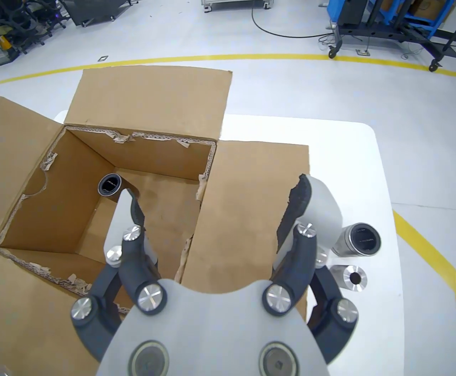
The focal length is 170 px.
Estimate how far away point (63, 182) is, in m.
0.311
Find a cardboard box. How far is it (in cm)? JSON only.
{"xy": [149, 124], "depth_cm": 26.5}
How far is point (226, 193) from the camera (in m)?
0.210
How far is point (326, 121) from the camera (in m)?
0.433
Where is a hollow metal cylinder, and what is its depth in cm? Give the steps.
Location: (111, 184)
Edge pixels: (113, 201), (124, 178)
Apparent span = √((124 - 113)² + (201 - 178)²) = 25 px
Actual span ≈ 4.9 cm
Distance = focal length × actual span / apparent span = 170 × 4.9 / 25 = 33.3 cm
